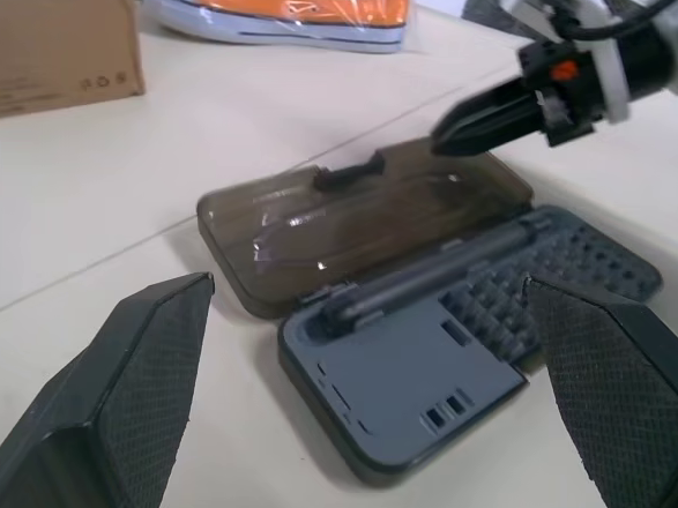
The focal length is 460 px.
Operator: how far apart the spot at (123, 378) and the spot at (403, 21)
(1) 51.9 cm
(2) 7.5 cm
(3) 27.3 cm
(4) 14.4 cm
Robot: 1
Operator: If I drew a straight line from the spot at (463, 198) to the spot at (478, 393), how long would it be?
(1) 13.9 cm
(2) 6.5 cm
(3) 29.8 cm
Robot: 1
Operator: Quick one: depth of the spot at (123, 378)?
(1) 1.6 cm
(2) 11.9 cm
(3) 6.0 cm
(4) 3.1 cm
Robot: 3
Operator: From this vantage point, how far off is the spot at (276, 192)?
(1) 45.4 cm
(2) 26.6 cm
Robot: 2
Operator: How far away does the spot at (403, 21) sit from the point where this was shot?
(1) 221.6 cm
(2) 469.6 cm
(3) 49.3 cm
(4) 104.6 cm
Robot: 3
